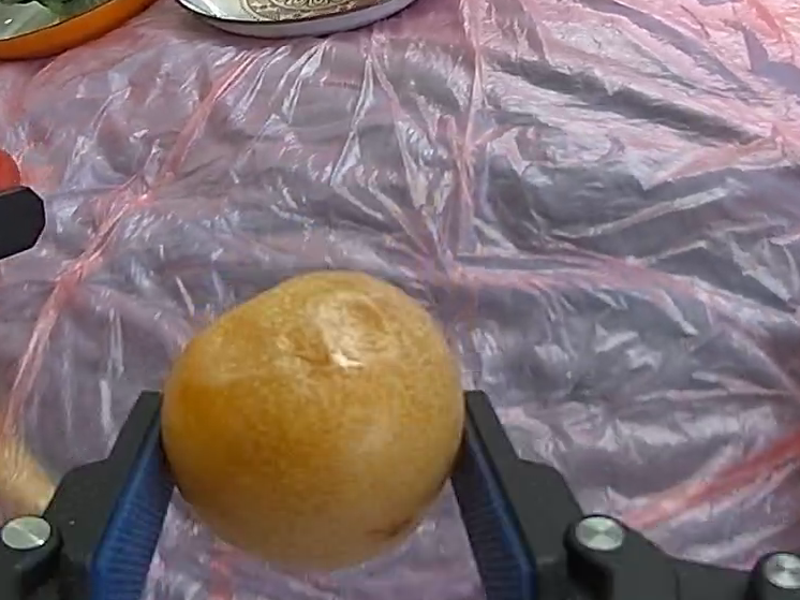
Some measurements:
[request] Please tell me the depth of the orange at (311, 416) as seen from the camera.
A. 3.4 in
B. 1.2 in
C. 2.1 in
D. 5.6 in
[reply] A.
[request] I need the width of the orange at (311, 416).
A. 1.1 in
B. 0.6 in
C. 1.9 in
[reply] C.
